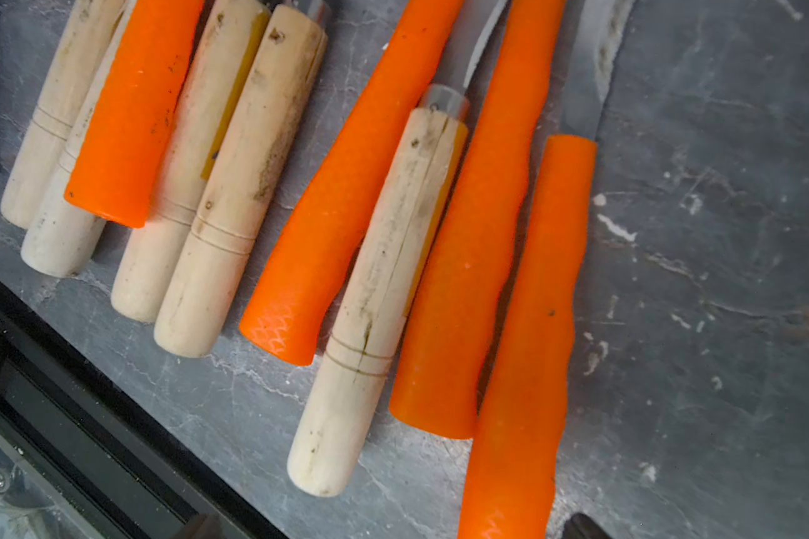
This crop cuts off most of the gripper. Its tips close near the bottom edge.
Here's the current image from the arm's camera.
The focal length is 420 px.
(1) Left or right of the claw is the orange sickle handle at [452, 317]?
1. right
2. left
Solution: 1.
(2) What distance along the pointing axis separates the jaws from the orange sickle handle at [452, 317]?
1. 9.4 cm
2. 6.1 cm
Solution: 2.
